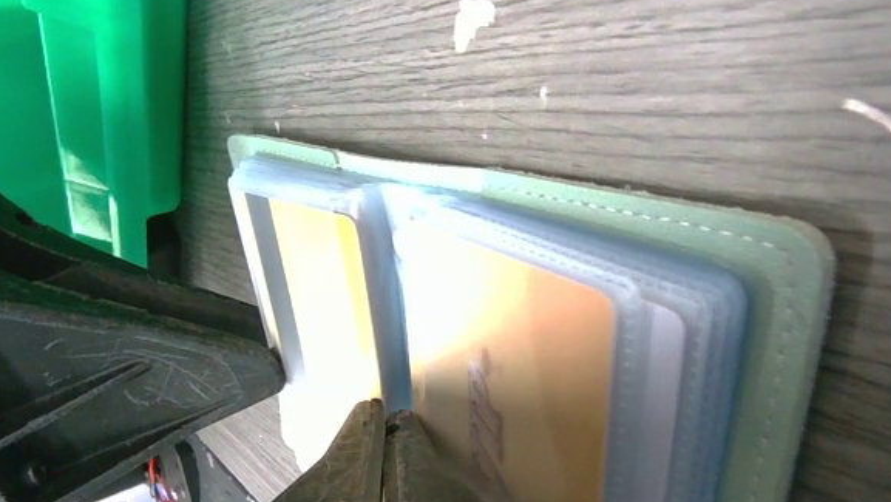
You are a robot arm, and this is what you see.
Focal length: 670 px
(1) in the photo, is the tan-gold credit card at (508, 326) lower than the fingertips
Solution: no
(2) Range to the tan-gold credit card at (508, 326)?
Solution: 4.4 inches
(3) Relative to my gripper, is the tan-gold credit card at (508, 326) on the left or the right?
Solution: right
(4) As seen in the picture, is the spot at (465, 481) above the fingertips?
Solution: no
